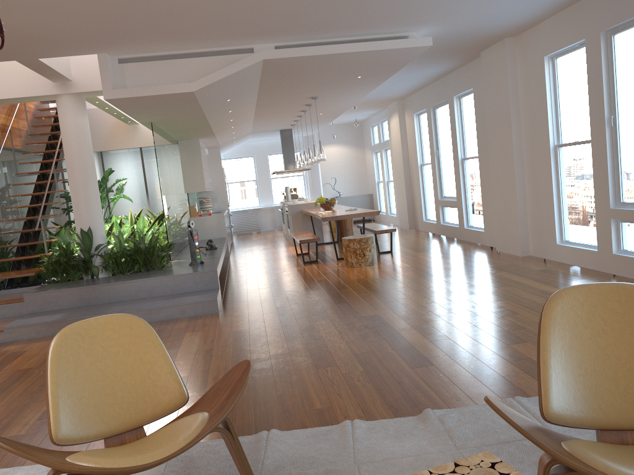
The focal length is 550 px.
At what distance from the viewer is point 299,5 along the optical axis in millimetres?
4588

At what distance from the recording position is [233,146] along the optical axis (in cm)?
1425

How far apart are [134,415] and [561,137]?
5.57m

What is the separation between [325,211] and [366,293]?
11.1 feet

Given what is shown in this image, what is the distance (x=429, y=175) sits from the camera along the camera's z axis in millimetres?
10583

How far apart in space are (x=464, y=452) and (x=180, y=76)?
15.2ft

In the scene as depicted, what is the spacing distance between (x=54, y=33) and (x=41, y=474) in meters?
3.60

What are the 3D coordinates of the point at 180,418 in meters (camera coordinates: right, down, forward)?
(-0.57, 0.76, 2.31)

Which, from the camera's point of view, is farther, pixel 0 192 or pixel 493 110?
pixel 0 192

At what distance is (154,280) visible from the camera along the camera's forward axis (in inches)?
242

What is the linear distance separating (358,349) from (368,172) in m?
11.7

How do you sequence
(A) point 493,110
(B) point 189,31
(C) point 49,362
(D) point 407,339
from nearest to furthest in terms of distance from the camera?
1. (C) point 49,362
2. (D) point 407,339
3. (B) point 189,31
4. (A) point 493,110

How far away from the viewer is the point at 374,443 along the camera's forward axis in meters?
2.54

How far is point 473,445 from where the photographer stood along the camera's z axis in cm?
240

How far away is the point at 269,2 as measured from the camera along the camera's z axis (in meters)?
4.43

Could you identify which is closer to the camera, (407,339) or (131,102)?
(407,339)

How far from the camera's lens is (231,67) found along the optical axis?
5567mm

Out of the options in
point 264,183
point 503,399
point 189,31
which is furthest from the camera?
point 264,183

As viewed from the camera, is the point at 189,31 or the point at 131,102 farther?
the point at 131,102

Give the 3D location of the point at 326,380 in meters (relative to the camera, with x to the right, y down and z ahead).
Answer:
(0.06, 0.89, 3.42)

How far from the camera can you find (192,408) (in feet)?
7.64

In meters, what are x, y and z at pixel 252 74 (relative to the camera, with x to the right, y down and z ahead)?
(-0.71, -1.82, 6.11)

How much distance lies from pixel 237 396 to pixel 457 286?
4.01 m
